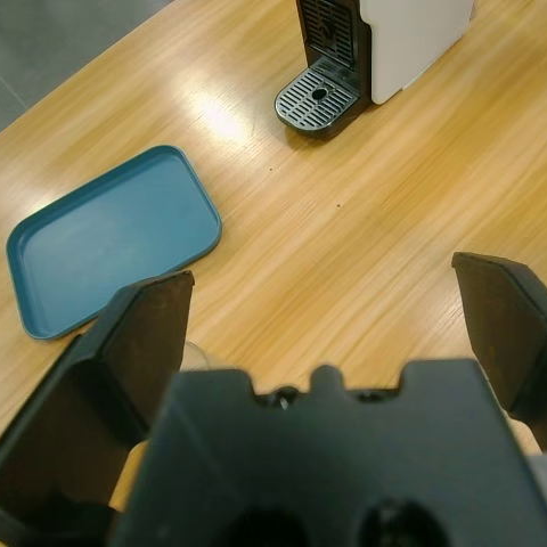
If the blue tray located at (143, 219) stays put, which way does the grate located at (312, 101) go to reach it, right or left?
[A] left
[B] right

[A] left

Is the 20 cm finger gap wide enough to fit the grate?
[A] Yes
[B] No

[A] Yes

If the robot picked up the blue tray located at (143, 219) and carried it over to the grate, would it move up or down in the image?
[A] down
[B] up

[B] up

